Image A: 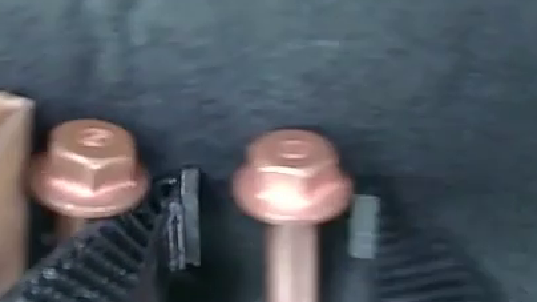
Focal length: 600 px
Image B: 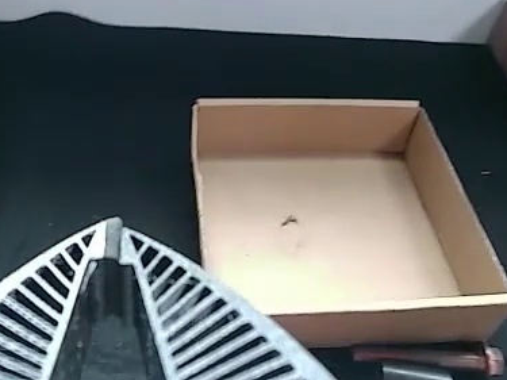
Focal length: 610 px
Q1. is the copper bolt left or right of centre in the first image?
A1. left

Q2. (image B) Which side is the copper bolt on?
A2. right

